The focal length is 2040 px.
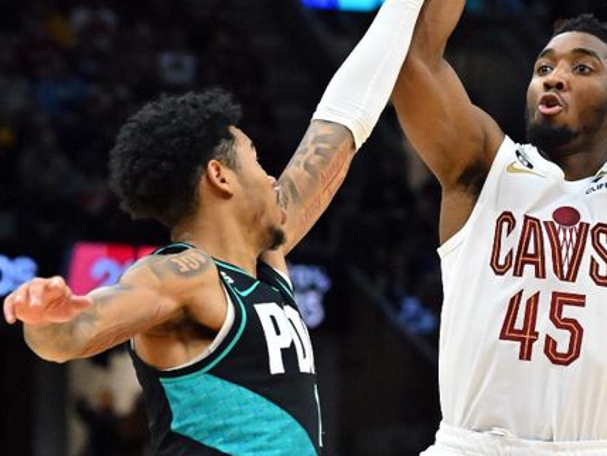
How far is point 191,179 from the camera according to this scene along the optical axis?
16.2 ft

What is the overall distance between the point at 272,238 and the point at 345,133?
655 millimetres

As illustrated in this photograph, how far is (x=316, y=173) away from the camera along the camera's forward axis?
553 centimetres

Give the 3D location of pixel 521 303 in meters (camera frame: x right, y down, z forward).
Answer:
(0.58, 0.20, 5.41)

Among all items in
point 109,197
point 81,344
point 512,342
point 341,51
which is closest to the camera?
point 81,344

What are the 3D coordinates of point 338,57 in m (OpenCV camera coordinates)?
(0.35, -1.70, 20.37)

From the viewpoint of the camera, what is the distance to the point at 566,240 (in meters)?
5.45

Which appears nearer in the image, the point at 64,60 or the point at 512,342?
the point at 512,342

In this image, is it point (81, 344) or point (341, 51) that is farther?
point (341, 51)

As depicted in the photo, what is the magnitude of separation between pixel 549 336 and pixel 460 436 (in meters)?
0.36

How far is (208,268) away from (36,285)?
1.89 feet

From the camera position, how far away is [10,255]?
15.6 m

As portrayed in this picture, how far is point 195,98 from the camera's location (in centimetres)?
504

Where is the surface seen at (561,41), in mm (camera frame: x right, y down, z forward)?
(719, -520, 5686)

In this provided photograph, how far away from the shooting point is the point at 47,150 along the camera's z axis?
16.5 m

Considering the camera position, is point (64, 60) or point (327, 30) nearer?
point (64, 60)

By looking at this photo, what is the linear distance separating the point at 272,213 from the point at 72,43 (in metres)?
13.2

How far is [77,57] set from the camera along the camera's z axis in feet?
58.5

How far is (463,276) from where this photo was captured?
553 cm

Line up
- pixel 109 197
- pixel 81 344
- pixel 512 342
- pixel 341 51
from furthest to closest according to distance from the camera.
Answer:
pixel 341 51 > pixel 109 197 > pixel 512 342 > pixel 81 344

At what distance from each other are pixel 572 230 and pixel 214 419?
4.10ft

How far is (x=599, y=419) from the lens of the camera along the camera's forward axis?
539 cm

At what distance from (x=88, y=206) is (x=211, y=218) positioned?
36.8 feet
